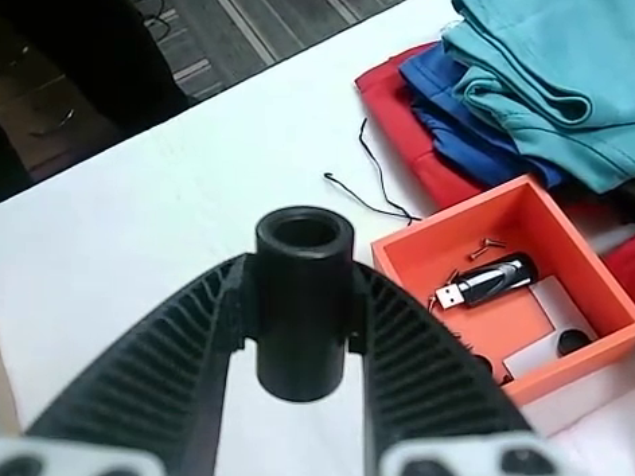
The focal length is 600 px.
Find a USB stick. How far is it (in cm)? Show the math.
Pixel: (483, 277)
Edge pixels: (438, 301), (533, 264)
Size in the image = sqrt((533 - 438)**2 + (301 - 264)**2) = 102 px
Real size ~ 5.8 cm
Depth = focal length * real size / size in the image = 600 * 5.8 / 102 = 34.1 cm
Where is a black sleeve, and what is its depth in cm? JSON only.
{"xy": [304, 331], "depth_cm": 13.0}
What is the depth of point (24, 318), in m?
0.395
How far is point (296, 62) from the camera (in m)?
0.470
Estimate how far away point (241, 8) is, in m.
1.476
